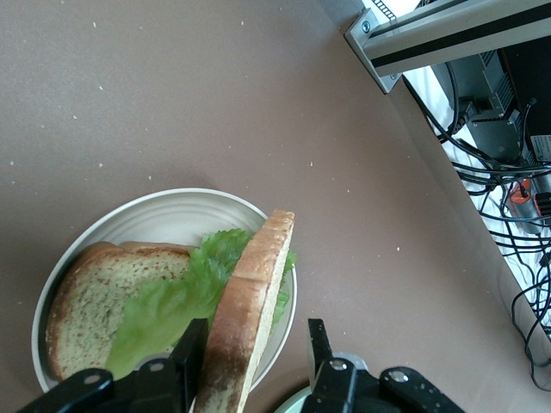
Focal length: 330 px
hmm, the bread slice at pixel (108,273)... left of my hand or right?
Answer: Easy: left.
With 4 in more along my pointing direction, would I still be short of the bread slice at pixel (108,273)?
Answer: No.
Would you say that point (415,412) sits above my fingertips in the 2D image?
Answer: No.
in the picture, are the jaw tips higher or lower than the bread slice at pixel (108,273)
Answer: The jaw tips are lower in the picture.
